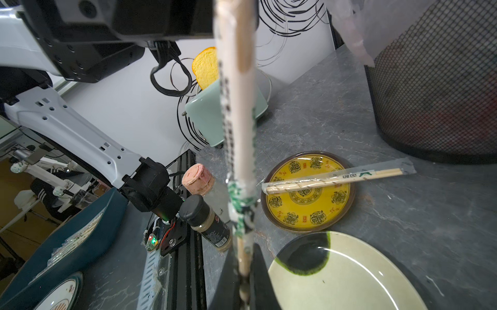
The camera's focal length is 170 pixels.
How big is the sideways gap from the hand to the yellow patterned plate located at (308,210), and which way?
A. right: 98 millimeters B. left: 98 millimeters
A
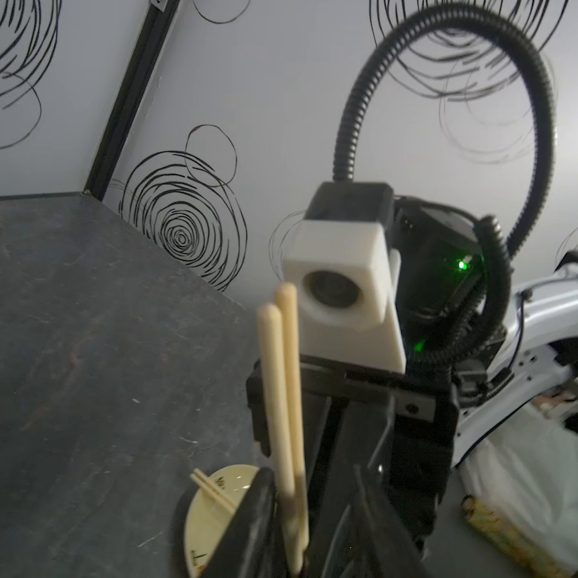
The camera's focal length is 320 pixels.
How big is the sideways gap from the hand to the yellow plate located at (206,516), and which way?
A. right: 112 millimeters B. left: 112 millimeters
B
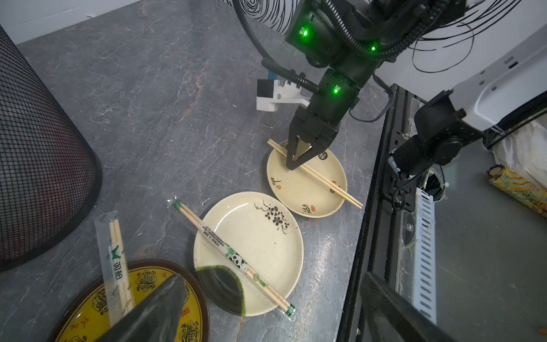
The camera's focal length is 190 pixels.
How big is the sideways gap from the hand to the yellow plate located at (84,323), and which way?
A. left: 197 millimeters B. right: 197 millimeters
A
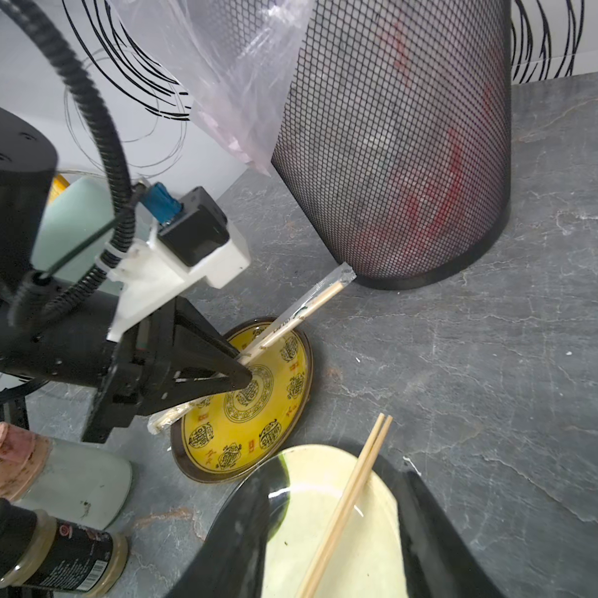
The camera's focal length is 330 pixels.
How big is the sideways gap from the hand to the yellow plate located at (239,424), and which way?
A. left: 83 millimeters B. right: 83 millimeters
A
